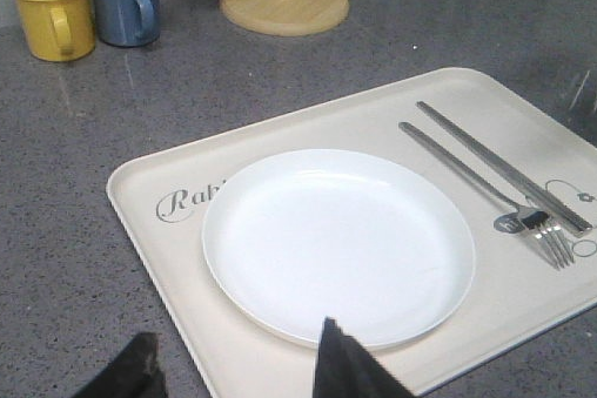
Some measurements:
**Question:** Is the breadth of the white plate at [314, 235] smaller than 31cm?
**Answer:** yes

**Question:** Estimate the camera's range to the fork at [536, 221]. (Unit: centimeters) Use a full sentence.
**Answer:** The fork at [536, 221] appears at a camera distance of 42.5cm.

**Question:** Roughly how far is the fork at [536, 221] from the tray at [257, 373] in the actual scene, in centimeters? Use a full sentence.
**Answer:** The fork at [536, 221] and the tray at [257, 373] are 24.1cm apart.

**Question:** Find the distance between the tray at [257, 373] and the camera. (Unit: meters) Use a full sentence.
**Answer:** In this image, the depth of the tray at [257, 373] is roughly 0.339m.

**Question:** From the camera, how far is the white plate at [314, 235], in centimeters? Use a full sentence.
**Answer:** Looking through the camera, the white plate at [314, 235] is about 41.5cm away.

